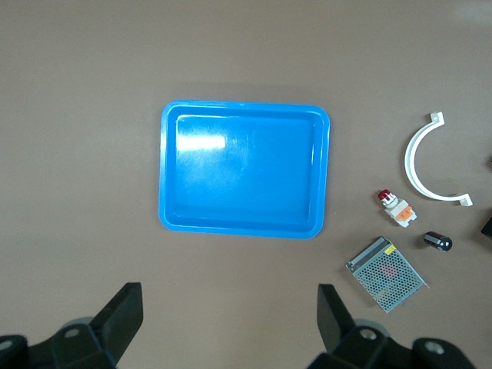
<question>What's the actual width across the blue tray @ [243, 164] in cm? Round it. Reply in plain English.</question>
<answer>About 33 cm.</answer>
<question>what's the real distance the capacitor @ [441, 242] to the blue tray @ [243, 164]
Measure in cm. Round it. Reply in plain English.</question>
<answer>They're about 42 cm apart.</answer>
